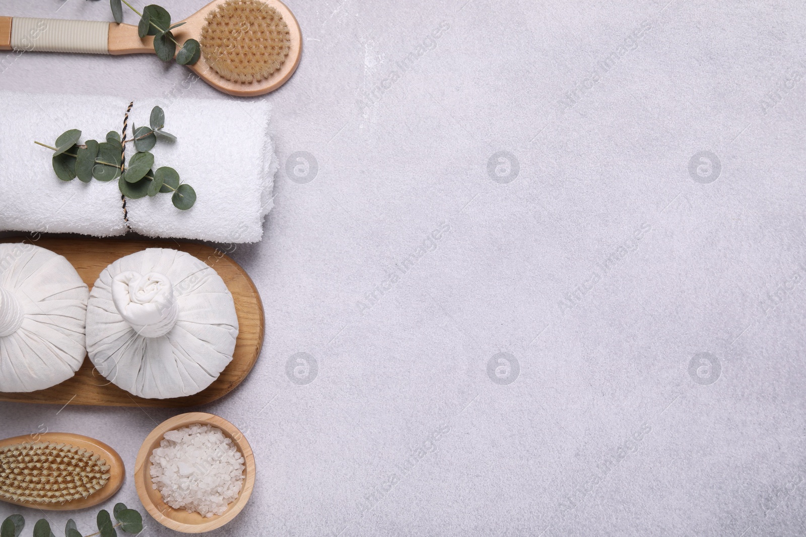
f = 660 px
> Could you estimate how far the eucalyptus branch at (x=113, y=161) is from the camera?
A) 0.280 metres
B) 0.104 metres
C) 0.170 metres
D) 0.461 metres
D
> Depth reading at pixel (x=13, y=21)?
A) 0.505 metres
B) 0.126 metres
C) 0.253 metres
A
> For this image, determine the depth of the herbal compress ball at (x=161, y=323).
A) 0.410 metres
B) 0.272 metres
A
> How far back from the lens is the wooden bowl at (x=181, y=514)?
A) 0.472 metres
B) 1.656 metres
C) 0.884 metres
D) 3.102 metres
A
> If I drew a straight line from the eucalyptus branch at (x=113, y=161) to the herbal compress ball at (x=161, y=323), how long would it be?
A) 0.132 metres
B) 0.581 metres
C) 0.063 metres
D) 0.277 metres
A
> Quick one: depth of pixel (x=640, y=308)?
A) 0.930 metres
B) 0.532 metres
C) 2.850 metres
D) 1.628 metres
B
